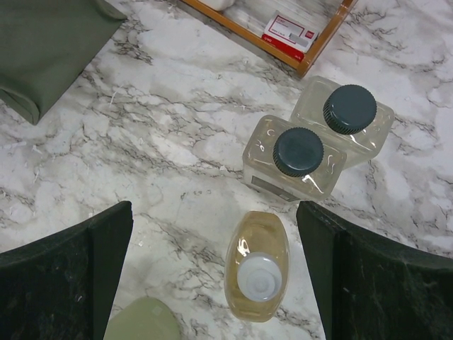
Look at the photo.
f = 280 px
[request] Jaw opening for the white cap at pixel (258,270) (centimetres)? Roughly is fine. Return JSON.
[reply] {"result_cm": 3}
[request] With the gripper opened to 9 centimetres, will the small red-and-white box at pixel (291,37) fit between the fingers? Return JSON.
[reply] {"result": true}
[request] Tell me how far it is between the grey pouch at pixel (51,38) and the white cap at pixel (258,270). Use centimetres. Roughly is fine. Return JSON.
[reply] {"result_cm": 41}
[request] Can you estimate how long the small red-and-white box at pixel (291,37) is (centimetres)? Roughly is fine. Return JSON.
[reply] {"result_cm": 7}
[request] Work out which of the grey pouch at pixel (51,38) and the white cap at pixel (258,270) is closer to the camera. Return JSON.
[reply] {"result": "white cap"}
